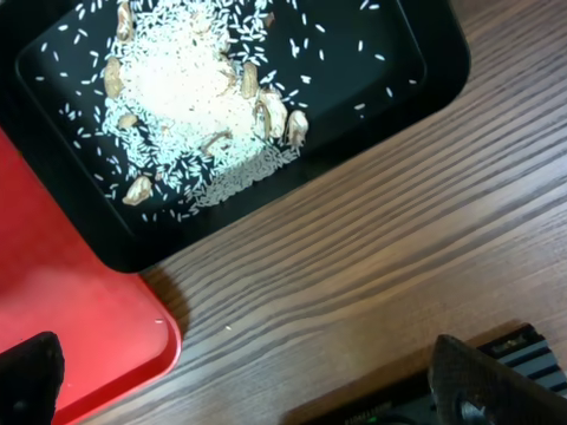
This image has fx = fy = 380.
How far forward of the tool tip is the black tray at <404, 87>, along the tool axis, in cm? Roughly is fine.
approximately 20 cm
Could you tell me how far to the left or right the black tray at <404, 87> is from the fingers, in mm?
right by 106 mm
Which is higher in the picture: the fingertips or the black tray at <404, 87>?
the black tray at <404, 87>
